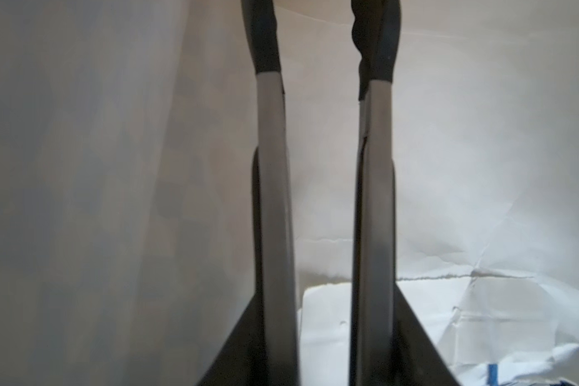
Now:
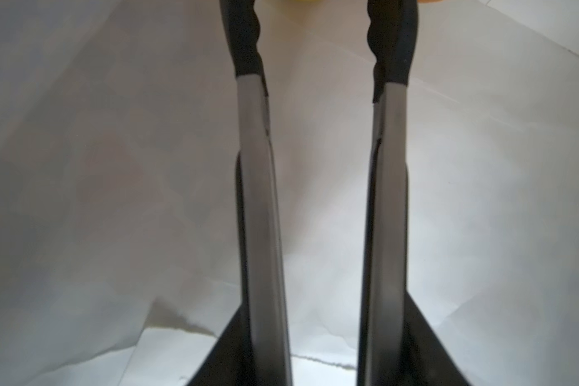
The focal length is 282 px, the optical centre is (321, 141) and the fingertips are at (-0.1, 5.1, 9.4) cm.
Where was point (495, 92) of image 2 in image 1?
[488, 16]
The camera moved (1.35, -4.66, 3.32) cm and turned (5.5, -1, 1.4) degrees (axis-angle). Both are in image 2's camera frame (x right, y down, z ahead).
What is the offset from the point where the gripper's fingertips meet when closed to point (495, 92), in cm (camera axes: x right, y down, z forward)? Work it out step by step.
In image 1: (488, 16)
Lens distortion: small, but non-square pixels can throw off triangulation
Depth ≈ 20.2 cm
Right of the camera ≈ 12.5 cm
Down from the camera ≈ -3.3 cm
From the fingertips = (right, down, depth) - fingertips = (12.5, -3.3, 20.2) - (-0.1, 5.1, 9.4) = (12.6, -8.4, 10.8) cm
Would the fingertips close on that exact spot? no
